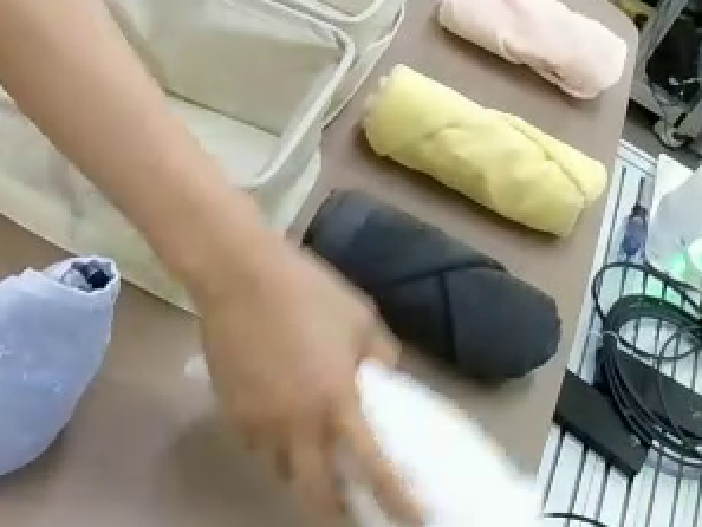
[INFO] estimated depth of pixel (x=674, y=339): 98.5 cm
[INFO] estimated depth of pixel (x=594, y=126): 94.5 cm
[INFO] estimated depth of pixel (x=644, y=220): 108.9 cm
[INFO] estimated depth of pixel (x=677, y=74): 256.1 cm
[INFO] estimated depth of pixel (x=39, y=46): 45.7 cm
[INFO] estimated depth of pixel (x=91, y=46): 46.2 cm
[INFO] pixel (x=159, y=277) camera distance: 60.4 cm
